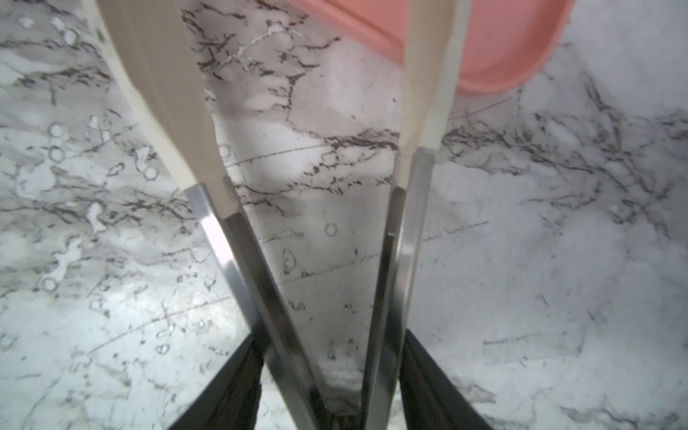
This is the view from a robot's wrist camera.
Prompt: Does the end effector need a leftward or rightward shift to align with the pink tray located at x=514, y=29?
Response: right

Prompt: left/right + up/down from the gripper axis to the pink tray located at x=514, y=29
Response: right by 8.2 cm; up by 10.5 cm

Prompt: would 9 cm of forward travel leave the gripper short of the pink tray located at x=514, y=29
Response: no

